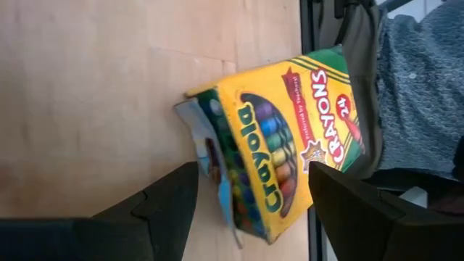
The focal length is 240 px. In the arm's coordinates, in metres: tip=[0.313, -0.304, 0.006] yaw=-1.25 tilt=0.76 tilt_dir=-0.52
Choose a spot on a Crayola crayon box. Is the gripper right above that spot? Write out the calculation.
Crayola crayon box: at (279, 141)
Where the gripper would land: (255, 173)
Gap right in the image: about 0.005 m
Gap up in the image: about 0.014 m
Image right, in the arm's axes = (cos(yaw), sin(yaw)) = (cos(-1.25), sin(-1.25)) = (0.315, -0.949)
Image up, in the arm's axes = (-sin(yaw), cos(yaw)) = (0.949, 0.315)
Move = gap right * image right + gap up * image up = 0.005 * (0.315, -0.949) + 0.014 * (0.949, 0.315) = (0.015, 0.000) m
New position = tip + move = (0.313, -0.304) + (0.015, 0.000) = (0.328, -0.304) m
Distance to move = sqrt(0.015^2 + 0.000^2) = 0.015 m
Lined up (within 0.02 m)? 0.015 < 0.02, so yes
